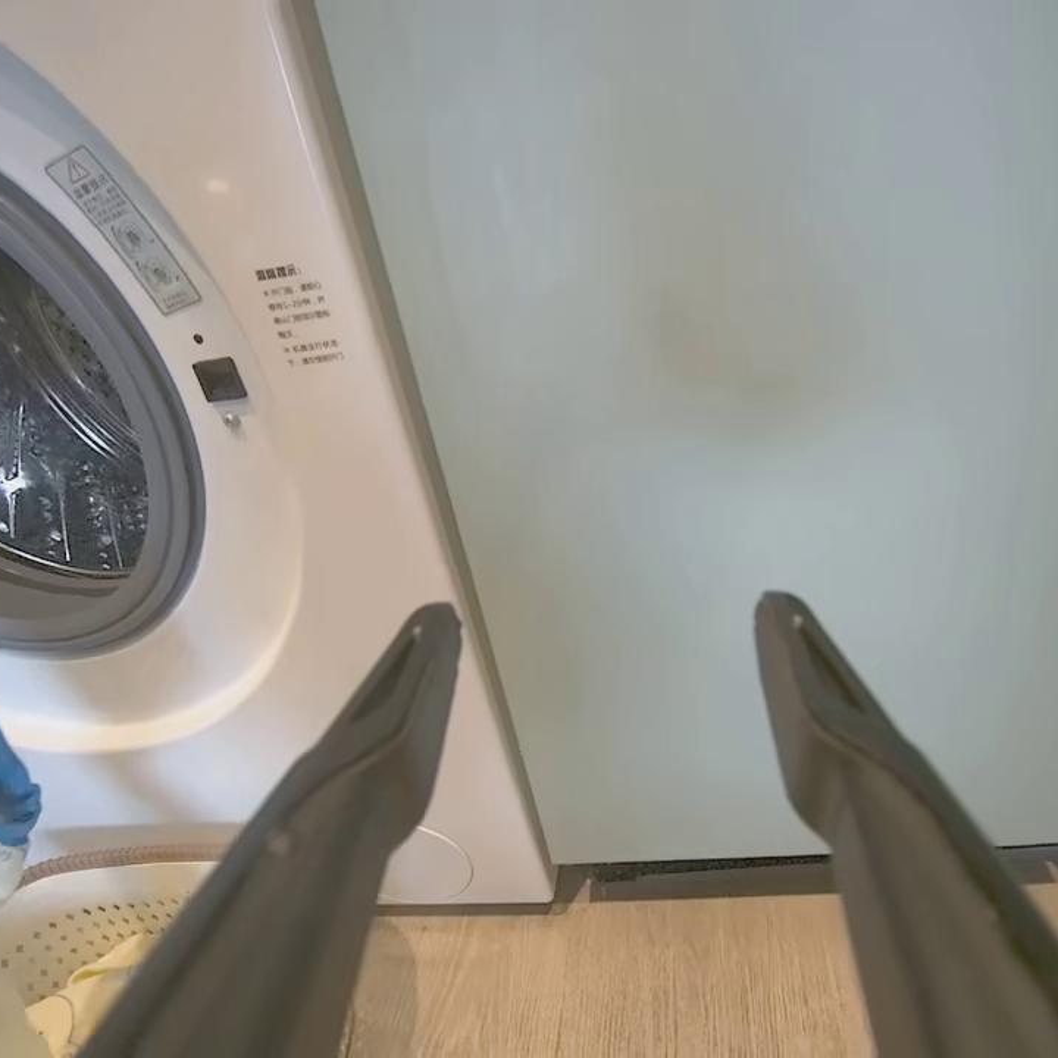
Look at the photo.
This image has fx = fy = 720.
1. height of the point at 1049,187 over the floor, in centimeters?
53.5
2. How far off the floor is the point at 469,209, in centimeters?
55.5
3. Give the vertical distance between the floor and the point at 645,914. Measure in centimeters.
0.0
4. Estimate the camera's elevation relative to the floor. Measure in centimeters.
58.4
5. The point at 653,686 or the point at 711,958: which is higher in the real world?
point at 653,686
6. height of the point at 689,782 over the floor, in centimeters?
17.5
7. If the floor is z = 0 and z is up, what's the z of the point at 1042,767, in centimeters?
17.1
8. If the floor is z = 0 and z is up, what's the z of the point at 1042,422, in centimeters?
42.6
